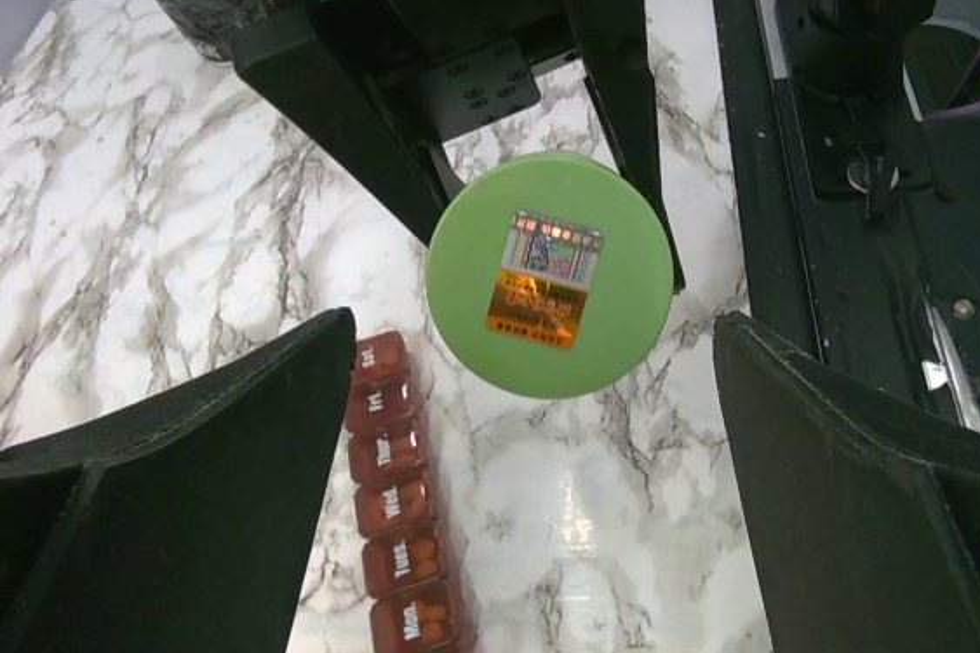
What side-to-side motion aligns the claw with the containers seen at (397, 507)?
left by 7.8cm

What's the distance from my viewpoint to the containers seen at (397, 507)?
34.7cm

